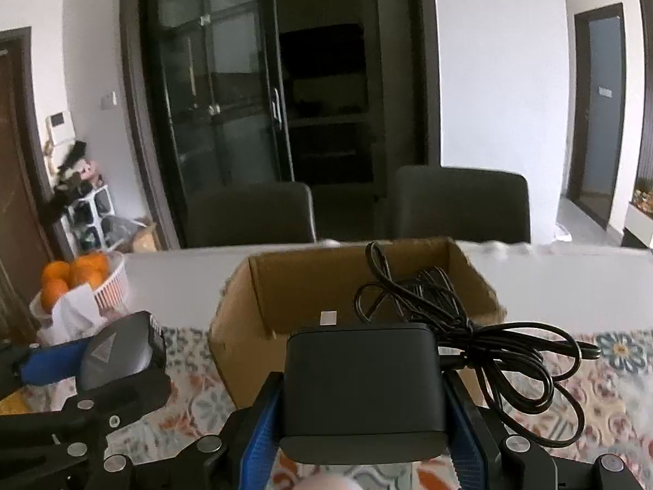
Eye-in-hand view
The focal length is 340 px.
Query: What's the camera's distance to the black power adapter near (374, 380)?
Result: Maybe 4.1 inches.
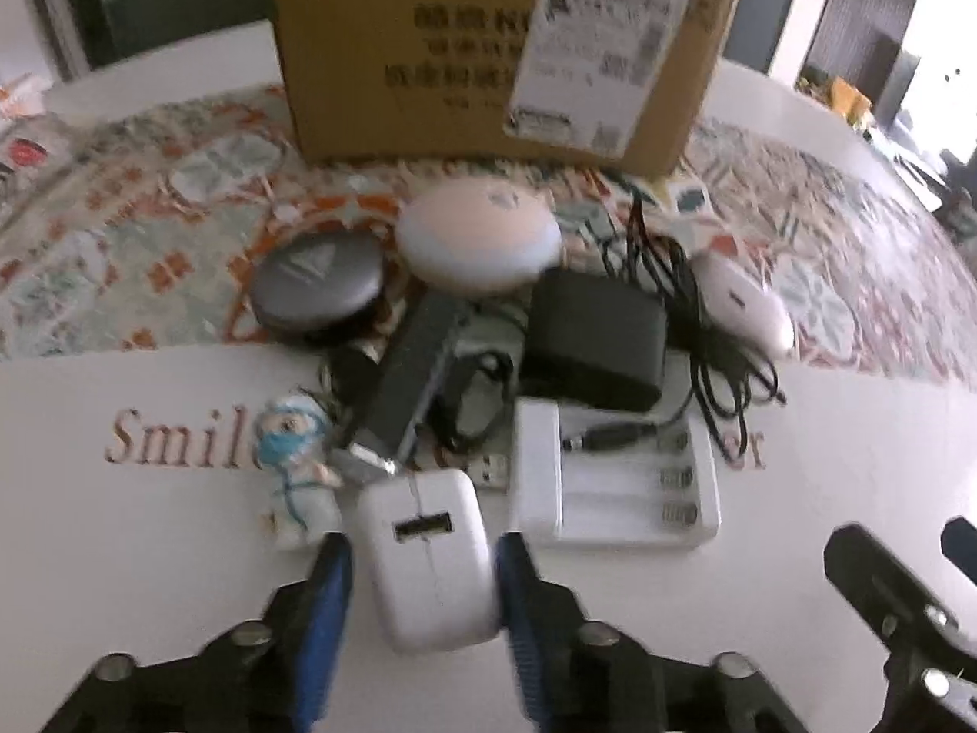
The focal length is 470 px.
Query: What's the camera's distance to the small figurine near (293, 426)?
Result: Maybe 5.7 inches.
